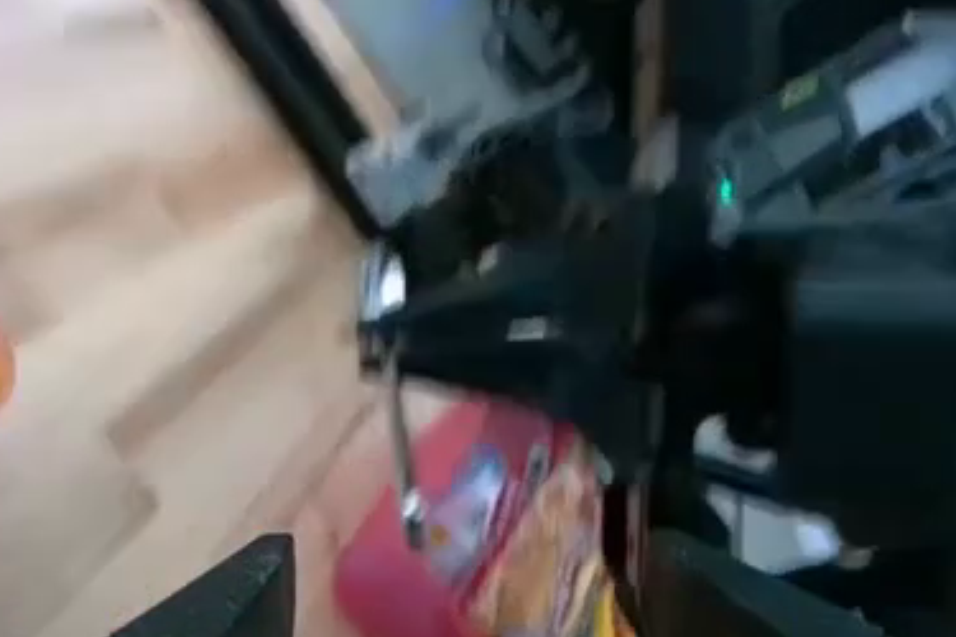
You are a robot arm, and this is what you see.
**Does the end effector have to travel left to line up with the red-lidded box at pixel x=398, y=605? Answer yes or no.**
Yes

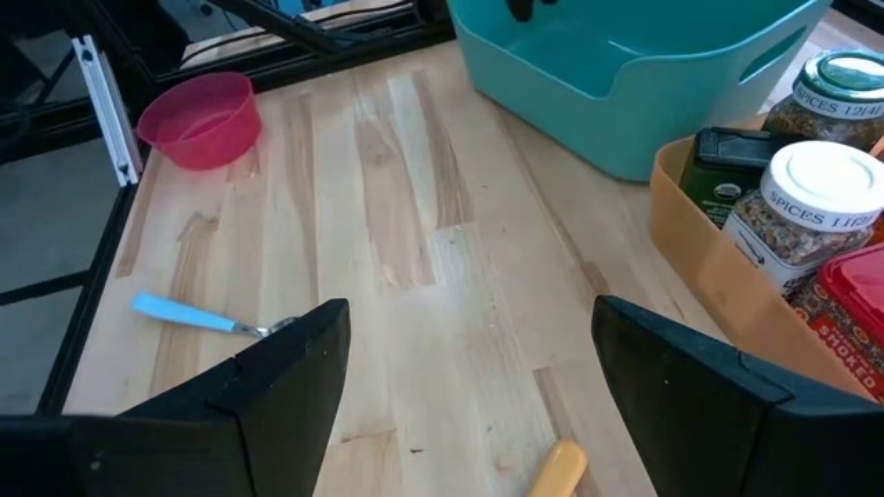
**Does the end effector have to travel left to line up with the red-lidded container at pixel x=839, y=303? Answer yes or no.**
No

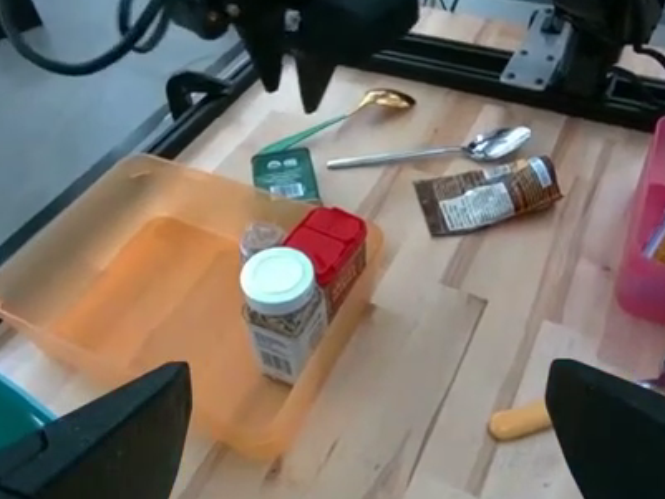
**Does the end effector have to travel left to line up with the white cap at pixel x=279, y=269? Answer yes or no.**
Yes

